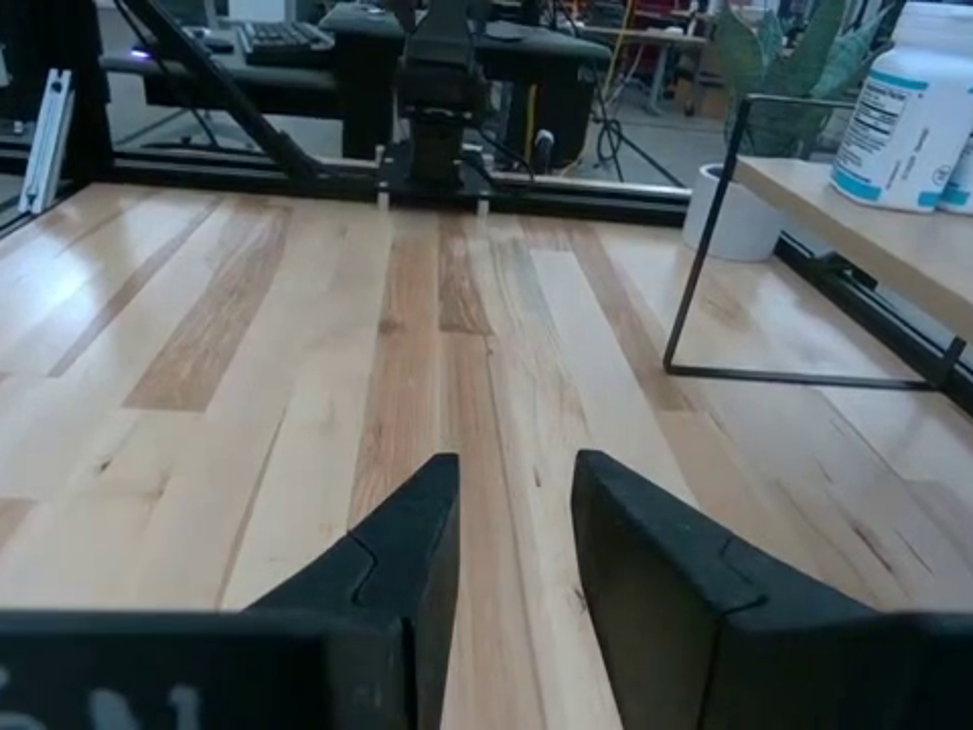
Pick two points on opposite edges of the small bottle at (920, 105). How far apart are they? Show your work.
True span ≈ 4.7 cm
Edges: (867, 82), (970, 128)
Apparent span = √((970 − 867)² + (128 − 82)²) = 113 px
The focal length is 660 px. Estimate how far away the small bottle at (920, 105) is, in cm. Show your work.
Distance from the camera = focal length × true span ÷ apparent span = 660 × 4.7 ÷ 113 = 27.5 cm
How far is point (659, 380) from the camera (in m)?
0.445
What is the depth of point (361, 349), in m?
0.443
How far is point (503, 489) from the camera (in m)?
0.335
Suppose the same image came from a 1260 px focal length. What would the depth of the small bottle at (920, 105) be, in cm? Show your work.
Distance from the camera = focal length × true span ÷ apparent span = 1260 × 4.7 ÷ 113 = 52.4 cm
